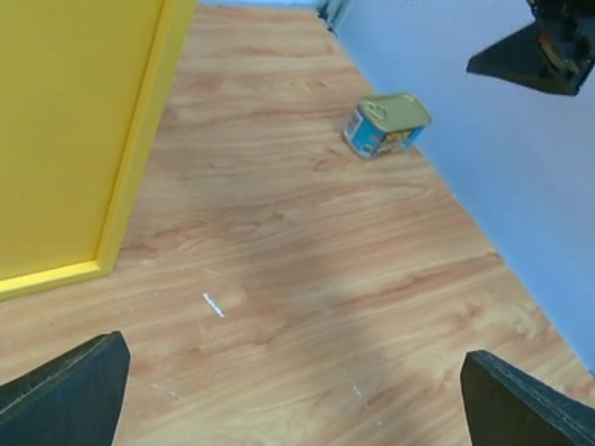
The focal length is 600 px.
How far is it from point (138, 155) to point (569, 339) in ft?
1.94

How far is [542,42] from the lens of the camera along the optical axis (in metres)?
0.37

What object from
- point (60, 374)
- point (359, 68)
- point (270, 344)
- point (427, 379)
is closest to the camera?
point (60, 374)

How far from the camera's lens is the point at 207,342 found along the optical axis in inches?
18.72

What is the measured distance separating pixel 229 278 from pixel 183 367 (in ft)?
0.33

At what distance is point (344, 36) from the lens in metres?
0.95

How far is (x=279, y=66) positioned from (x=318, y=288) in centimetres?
33.4

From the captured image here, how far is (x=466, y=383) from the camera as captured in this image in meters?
0.14

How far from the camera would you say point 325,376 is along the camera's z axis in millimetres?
502

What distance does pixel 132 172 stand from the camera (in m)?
0.39

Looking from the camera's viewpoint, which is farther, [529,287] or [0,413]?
[529,287]

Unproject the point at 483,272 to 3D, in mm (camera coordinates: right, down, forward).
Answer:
(212, 56, 681)

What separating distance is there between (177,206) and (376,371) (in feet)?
0.77

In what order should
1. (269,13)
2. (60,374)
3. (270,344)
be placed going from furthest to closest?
(269,13) → (270,344) → (60,374)

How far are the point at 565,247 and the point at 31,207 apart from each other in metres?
0.60

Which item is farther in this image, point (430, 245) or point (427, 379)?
point (430, 245)

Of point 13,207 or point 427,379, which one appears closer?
point 13,207

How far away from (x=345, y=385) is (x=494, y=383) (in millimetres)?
395

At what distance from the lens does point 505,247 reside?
785 millimetres

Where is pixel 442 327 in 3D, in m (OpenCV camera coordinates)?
(0.146, 0.105, 0.597)

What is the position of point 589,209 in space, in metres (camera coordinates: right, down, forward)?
(0.337, -0.015, 0.693)

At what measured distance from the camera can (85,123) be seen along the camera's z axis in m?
0.35

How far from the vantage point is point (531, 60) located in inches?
16.61
